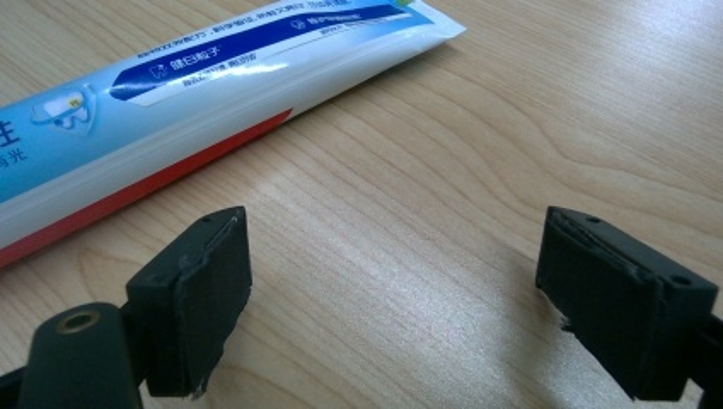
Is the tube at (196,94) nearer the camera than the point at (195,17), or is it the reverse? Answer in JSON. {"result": "tube at (196,94)"}
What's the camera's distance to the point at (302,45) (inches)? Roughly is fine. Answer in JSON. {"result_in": 5}
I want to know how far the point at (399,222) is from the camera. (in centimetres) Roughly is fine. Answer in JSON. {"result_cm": 12}
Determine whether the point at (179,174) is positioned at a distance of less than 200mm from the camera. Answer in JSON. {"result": true}
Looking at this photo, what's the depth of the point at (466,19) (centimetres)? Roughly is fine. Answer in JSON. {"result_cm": 16}
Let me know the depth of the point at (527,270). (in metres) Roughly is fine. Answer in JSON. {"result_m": 0.11}
